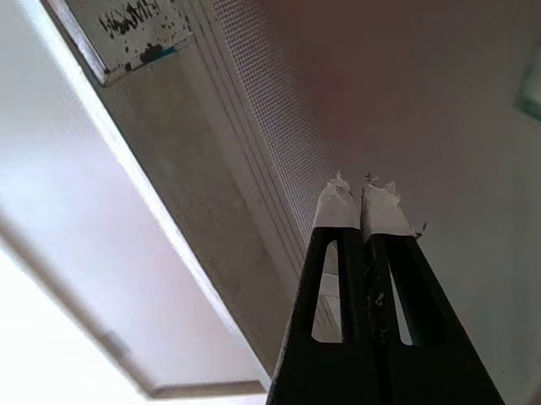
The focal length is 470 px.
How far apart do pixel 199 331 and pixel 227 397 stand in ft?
1.031

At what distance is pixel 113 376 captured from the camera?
1463 millimetres

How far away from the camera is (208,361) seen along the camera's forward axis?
1.400 metres

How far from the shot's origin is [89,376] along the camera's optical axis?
147.7 cm

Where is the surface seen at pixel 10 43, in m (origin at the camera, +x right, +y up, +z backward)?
(-0.438, 0.270, -0.851)

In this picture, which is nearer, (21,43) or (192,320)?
(21,43)

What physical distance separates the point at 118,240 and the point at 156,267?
0.360 ft

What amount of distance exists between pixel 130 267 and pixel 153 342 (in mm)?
310

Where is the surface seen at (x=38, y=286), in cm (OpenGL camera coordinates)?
(-57.8, -21.3, -123.8)

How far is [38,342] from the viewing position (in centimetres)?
138.8

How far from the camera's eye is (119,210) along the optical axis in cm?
105.9

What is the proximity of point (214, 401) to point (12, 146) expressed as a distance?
0.948 meters

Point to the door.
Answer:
(470, 136)

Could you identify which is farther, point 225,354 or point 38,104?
point 225,354

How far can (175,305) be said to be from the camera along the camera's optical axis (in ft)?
4.080

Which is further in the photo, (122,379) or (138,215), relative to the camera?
(122,379)

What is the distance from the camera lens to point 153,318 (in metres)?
1.293

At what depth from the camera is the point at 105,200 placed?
1.047 meters
